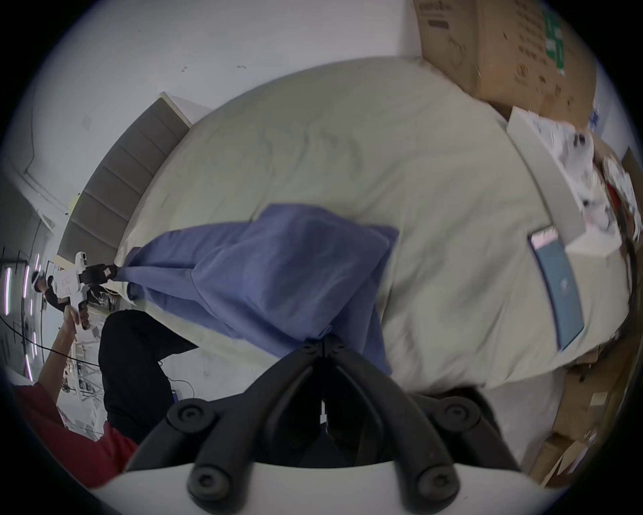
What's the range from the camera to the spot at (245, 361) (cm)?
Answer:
approximately 20.7cm
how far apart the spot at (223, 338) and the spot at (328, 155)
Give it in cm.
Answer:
approximately 32.5cm
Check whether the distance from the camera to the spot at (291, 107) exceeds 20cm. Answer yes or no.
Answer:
yes
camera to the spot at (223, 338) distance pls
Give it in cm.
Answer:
approximately 22.4cm
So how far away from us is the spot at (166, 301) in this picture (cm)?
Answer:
approximately 26.0cm
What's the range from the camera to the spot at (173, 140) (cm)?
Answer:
approximately 83.7cm
